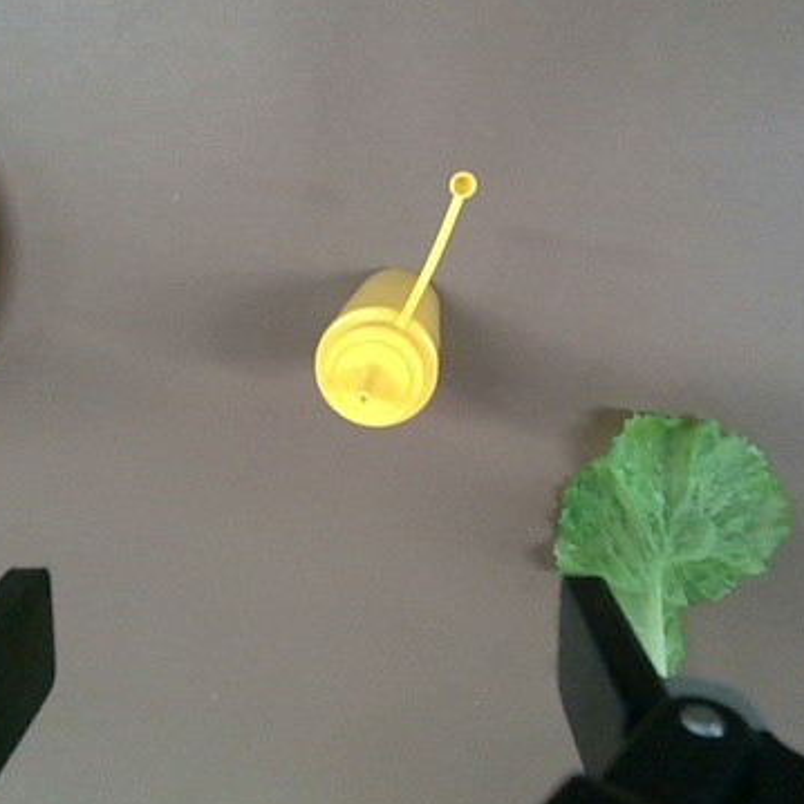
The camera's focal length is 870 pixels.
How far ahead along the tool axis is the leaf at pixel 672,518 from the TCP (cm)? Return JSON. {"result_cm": 27.9}
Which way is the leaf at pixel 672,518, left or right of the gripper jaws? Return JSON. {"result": "right"}
